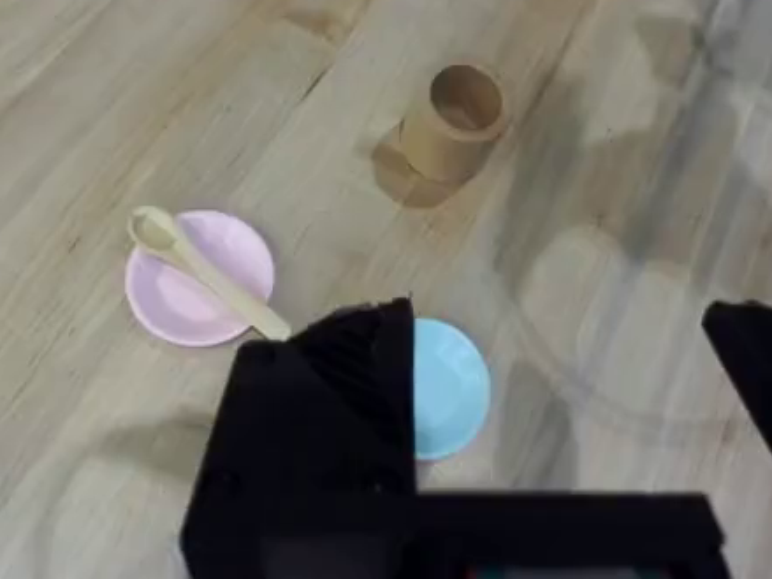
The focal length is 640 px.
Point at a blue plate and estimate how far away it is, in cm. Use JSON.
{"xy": [449, 366], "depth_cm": 37.0}
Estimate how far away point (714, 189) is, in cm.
45.7
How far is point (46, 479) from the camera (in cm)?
31.9
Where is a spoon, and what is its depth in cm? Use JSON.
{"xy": [157, 233], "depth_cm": 35.3}
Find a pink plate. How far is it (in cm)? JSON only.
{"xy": [180, 312], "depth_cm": 35.3}
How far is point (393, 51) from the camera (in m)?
0.44
